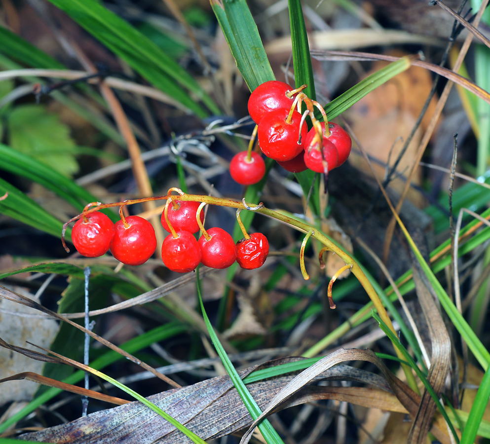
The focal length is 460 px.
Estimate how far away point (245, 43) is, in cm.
9.2
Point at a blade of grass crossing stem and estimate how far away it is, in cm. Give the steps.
Position in the image: (365, 87)
Opposite edges: (327, 113), (409, 58)
Size in the image = sqrt((409 - 327)^2 + (113 - 58)^2) = 99 px
Real size ≈ 1.8 cm
Depth = focal length * real size / size in the image = 460 * 1.8 / 99 = 8.4 cm
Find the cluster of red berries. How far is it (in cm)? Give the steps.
Position in the image: (175, 245)
Opposite edges: (71, 232), (268, 248)
Size in the image = sqrt((268 - 71)^2 + (248 - 232)^2) = 198 px
Real size ≈ 3.6 cm
Depth = focal length * real size / size in the image = 460 * 3.6 / 198 = 8.4 cm
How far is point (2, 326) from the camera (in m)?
0.120
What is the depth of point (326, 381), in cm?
10.2
